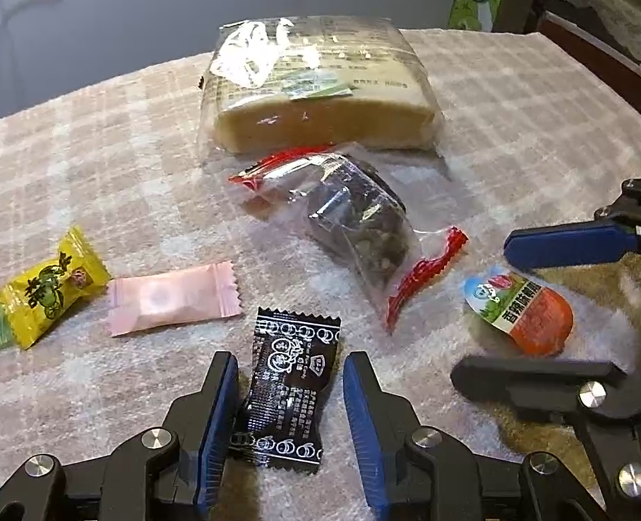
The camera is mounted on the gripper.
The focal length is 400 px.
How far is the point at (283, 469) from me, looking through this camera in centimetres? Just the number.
10.7

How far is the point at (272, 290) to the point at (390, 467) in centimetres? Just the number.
8.5

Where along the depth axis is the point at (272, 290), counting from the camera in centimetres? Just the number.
14.5

